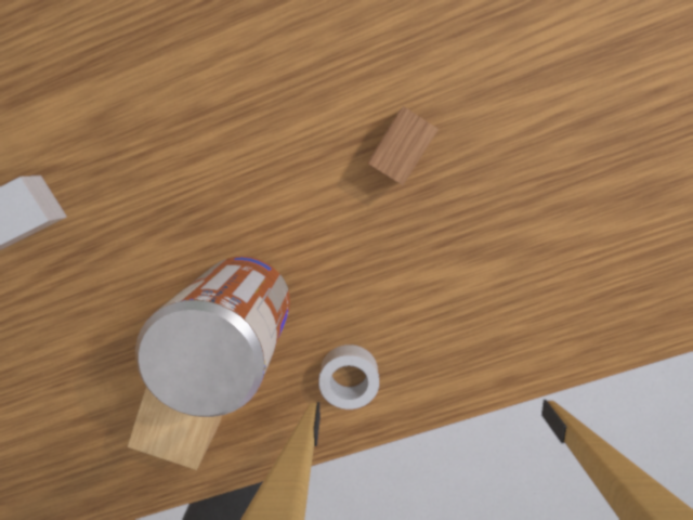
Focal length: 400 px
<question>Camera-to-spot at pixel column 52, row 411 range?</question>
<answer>361 mm</answer>
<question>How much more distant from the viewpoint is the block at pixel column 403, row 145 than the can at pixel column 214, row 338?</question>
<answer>54 mm</answer>
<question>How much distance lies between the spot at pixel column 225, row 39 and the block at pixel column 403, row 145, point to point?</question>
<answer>147 mm</answer>
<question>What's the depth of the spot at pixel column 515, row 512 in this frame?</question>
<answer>1389 mm</answer>
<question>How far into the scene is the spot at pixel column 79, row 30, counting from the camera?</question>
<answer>283 mm</answer>
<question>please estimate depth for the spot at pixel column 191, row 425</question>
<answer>301 mm</answer>
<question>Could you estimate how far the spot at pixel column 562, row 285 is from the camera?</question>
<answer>327 mm</answer>
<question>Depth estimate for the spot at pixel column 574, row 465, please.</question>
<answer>1338 mm</answer>
